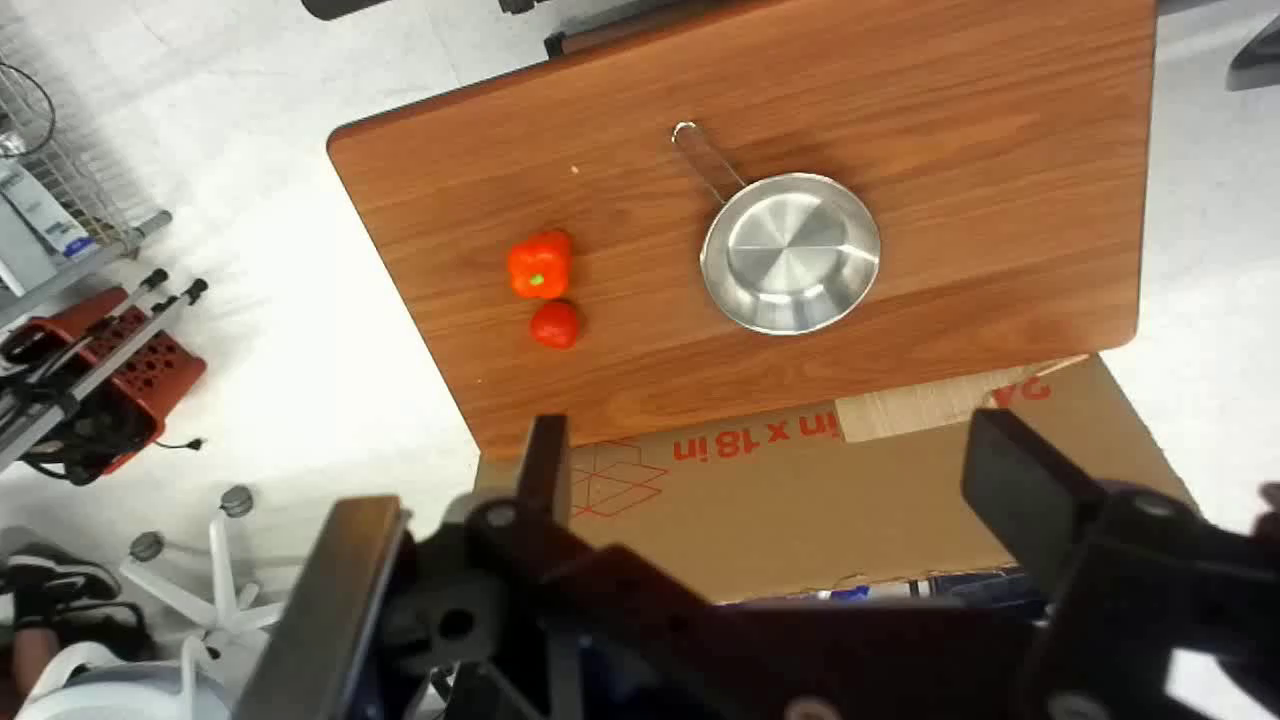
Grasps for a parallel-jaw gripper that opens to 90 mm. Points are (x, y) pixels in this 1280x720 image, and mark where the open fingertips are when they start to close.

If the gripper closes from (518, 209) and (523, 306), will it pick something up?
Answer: Yes

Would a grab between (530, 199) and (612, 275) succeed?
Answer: No

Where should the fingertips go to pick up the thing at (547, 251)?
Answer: [[500, 259], [584, 262]]

